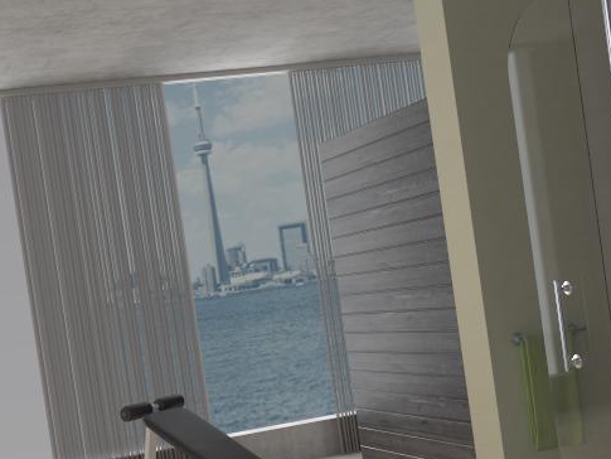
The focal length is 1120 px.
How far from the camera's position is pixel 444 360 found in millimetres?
6287

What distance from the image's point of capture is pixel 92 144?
7.41 m

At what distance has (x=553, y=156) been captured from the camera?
3.74m

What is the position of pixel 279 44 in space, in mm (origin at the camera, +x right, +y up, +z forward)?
(-175, 1162, 7229)

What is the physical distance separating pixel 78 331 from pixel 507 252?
3807 millimetres

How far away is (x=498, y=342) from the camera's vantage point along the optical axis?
418 cm

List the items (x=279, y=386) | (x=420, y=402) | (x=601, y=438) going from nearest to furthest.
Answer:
1. (x=601, y=438)
2. (x=420, y=402)
3. (x=279, y=386)

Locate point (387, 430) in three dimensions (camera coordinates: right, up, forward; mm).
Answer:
(516, -1267, 7053)

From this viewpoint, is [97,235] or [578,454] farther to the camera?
[97,235]

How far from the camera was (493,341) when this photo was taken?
4170 millimetres

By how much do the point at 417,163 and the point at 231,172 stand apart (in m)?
31.2

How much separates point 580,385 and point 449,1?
1.47 meters

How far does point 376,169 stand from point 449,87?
2571 mm

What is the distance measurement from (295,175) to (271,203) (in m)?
1.19

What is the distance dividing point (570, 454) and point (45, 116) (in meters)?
4.61

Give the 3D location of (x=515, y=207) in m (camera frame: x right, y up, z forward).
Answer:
(0.77, 0.08, 4.26)

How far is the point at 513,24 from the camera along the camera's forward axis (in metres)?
4.32

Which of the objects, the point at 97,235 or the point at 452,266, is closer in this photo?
the point at 452,266

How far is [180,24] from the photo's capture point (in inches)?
246

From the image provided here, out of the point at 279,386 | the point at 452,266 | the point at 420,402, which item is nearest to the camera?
the point at 452,266

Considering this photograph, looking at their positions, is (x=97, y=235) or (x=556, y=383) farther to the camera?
(x=97, y=235)

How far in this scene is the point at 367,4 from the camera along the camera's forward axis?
655cm

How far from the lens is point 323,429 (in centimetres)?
793
